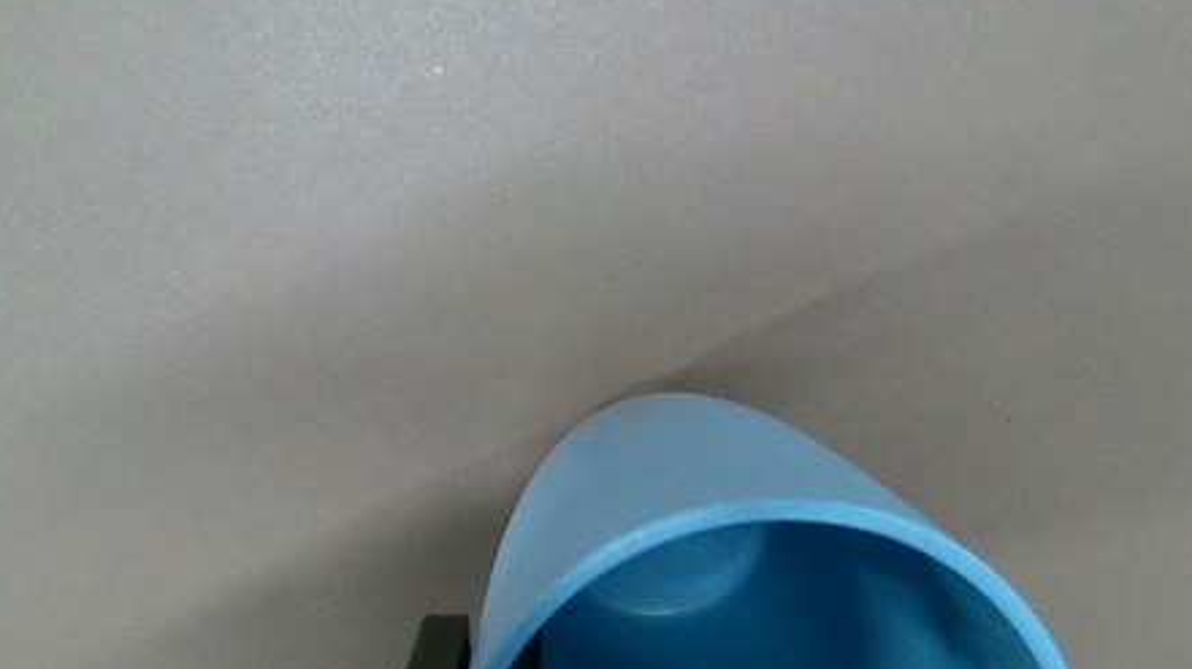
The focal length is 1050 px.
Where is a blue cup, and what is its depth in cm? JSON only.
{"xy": [730, 597], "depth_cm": 22.4}
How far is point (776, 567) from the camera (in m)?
0.22
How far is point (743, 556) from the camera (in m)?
0.23
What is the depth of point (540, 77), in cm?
22.9
